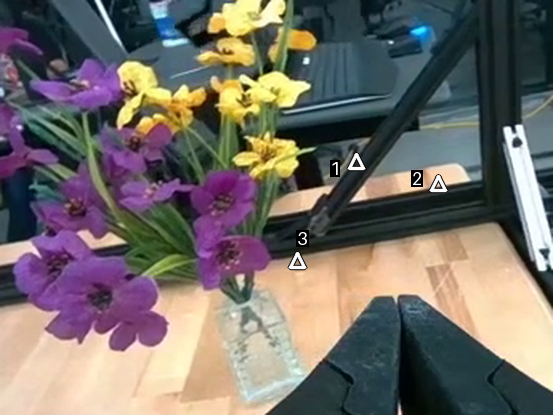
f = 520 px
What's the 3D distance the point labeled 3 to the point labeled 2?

22.4 cm

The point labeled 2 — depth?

67.2 cm

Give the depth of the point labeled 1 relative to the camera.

55.5 cm

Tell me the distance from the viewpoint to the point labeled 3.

60.0 cm

